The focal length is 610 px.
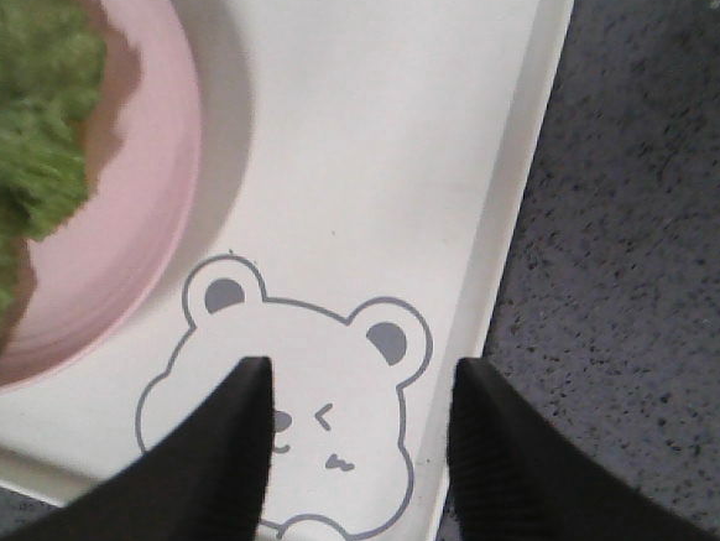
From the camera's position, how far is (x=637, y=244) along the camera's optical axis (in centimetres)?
23.0

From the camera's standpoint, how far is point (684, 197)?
22.8cm

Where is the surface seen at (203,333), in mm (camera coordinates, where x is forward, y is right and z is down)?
(251, -63, 25)

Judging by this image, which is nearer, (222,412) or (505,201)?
(222,412)

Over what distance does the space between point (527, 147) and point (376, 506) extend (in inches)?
5.79

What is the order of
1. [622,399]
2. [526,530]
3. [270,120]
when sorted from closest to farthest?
1. [526,530]
2. [622,399]
3. [270,120]

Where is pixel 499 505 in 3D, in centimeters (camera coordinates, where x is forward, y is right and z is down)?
(8.8, 2.0, 3.3)

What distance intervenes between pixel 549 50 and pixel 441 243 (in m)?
0.08

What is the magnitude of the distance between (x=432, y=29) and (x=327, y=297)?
0.376 ft

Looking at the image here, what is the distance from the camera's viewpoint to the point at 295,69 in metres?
0.25

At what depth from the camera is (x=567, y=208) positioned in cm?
23.4

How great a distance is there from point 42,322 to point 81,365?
0.02 metres

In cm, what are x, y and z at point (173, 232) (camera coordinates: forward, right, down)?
(23.4, -7.1, -1.5)

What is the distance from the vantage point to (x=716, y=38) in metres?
0.23

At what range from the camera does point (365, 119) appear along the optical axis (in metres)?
0.24

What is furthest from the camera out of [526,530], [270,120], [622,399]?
[270,120]

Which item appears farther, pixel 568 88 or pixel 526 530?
pixel 568 88

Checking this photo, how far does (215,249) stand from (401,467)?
0.370 ft

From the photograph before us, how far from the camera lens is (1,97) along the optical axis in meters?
0.24

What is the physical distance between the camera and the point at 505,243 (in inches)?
8.88

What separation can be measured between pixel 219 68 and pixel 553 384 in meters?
0.18

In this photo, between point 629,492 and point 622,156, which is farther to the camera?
point 622,156

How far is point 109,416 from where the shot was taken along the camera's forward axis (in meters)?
0.26
